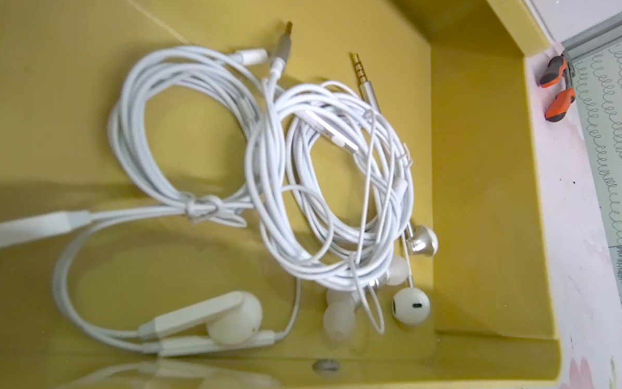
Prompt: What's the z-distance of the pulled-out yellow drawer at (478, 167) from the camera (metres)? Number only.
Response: 0.177

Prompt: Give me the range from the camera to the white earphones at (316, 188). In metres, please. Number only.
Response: 0.136

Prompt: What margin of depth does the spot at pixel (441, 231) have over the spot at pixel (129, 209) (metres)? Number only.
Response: 0.092

